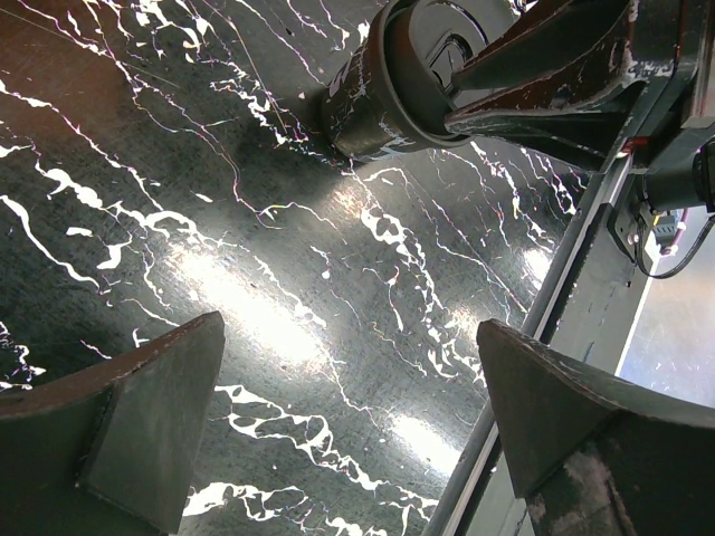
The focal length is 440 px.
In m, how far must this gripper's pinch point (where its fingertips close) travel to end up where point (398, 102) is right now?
0.132

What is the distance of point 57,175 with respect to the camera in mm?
226

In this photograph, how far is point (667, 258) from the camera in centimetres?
58.3

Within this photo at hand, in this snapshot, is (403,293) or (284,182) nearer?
(284,182)

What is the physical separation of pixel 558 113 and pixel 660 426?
0.134 meters

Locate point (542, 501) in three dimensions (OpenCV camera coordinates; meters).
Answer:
(0.042, 0.053, 0.100)

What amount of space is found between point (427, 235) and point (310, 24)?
18.1 centimetres

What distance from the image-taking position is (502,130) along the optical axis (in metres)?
0.209

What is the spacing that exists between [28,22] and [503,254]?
1.233ft

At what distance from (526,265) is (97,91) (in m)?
0.375

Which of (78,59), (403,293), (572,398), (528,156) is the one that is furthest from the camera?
(528,156)

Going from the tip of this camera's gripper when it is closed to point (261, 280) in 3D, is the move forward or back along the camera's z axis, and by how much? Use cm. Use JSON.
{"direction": "forward", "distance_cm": 13.4}

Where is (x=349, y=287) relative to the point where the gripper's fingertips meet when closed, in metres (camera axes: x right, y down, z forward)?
(-0.005, -0.008, 0.169)

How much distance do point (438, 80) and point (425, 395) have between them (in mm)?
237

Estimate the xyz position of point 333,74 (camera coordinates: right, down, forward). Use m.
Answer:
(-0.019, -0.146, 0.319)

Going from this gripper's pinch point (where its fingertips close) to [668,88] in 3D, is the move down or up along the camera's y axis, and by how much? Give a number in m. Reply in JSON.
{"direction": "up", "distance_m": 0.072}

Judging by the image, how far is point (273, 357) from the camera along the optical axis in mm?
285

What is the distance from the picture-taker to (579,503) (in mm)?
84

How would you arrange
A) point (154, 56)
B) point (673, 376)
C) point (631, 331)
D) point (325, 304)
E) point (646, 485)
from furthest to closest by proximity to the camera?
point (673, 376)
point (631, 331)
point (325, 304)
point (154, 56)
point (646, 485)

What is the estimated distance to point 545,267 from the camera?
0.445 meters

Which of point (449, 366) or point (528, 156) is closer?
point (449, 366)

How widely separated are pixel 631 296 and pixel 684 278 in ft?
0.503

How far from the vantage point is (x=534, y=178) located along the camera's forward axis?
0.441 meters

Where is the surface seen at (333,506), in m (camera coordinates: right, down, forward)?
(-0.018, 0.165, 0.304)

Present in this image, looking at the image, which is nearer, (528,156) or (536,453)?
(536,453)

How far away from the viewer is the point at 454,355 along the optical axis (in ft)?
1.218

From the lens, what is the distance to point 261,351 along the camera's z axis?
281 millimetres
